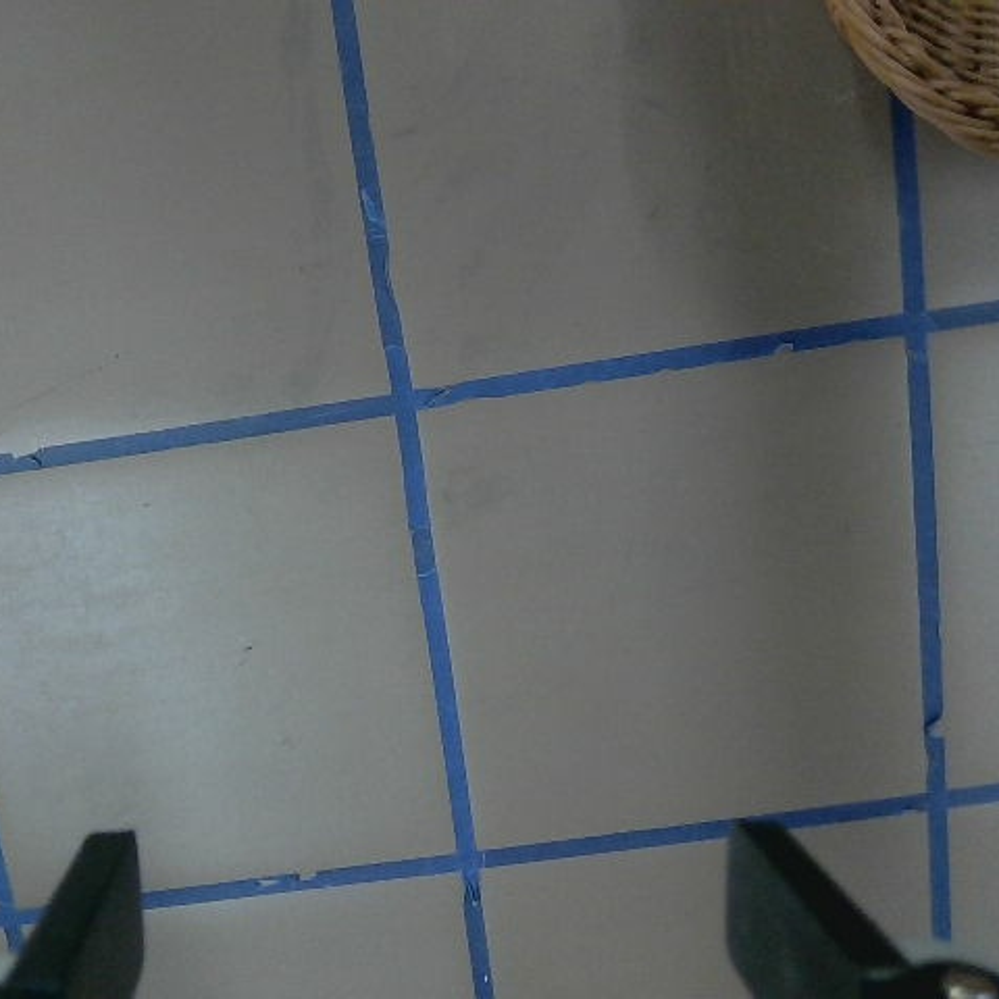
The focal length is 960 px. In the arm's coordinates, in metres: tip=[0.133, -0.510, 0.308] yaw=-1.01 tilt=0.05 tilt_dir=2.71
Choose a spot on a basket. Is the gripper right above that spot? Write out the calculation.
Basket: pixel (956, 88)
Where the gripper would land: (412, 541)
Offset right in the picture ≈ 0.201 m
Offset up in the picture ≈ 0.181 m
Picture right, in the arm's axes = (cos(yaw), sin(yaw)) = (cos(-1.01), sin(-1.01)) = (0.532, -0.847)
Picture up, in the arm's axes = (-sin(yaw), cos(yaw)) = (0.847, 0.532)
Move = offset right · picture right + offset up · picture up = 0.201 · (0.532, -0.847) + 0.181 · (0.847, 0.532) = (0.260, -0.074) m
Goal = tip + move = (0.133, -0.510) + (0.260, -0.074) = (0.393, -0.584) m
Distance to move = √(0.260² + (-0.074)²) = 0.270 m
Lined up (within 0.02 m)? 0.270 ≥ 0.02, so no
